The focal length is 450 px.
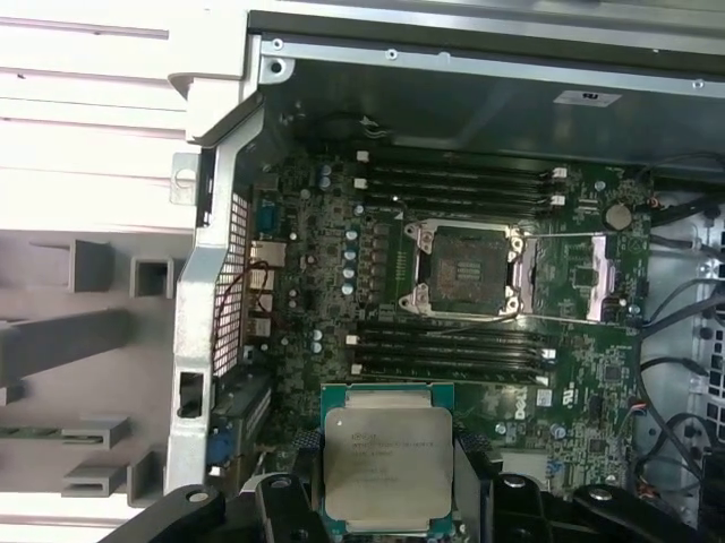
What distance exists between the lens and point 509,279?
346 millimetres

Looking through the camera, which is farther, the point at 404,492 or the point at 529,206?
the point at 529,206

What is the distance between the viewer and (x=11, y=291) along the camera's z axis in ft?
1.14

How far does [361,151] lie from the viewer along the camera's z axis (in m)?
0.34

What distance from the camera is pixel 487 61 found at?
0.20m

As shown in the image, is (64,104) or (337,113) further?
(64,104)

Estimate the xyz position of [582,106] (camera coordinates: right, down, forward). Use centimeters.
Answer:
(12.4, -9.6, 24.9)

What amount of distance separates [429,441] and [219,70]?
0.566 ft

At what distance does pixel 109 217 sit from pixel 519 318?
335 mm

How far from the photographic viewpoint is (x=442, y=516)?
14.7cm

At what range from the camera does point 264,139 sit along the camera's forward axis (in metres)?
0.24

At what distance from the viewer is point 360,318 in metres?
0.35

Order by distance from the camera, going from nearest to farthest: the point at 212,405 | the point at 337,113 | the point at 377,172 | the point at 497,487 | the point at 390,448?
the point at 497,487 → the point at 390,448 → the point at 212,405 → the point at 337,113 → the point at 377,172

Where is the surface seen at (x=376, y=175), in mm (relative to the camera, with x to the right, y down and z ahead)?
(11, -78, 344)

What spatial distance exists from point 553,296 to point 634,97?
0.543 ft

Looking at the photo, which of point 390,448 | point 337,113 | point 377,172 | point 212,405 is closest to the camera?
point 390,448

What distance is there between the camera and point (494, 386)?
35.0 centimetres

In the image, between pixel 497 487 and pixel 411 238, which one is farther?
pixel 411 238

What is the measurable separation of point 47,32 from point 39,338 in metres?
0.26

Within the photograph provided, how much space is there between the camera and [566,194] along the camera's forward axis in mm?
352

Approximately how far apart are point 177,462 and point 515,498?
0.15 m

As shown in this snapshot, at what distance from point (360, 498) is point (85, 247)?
285 mm

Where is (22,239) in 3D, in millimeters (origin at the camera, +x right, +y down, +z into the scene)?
(-268, -30, 348)
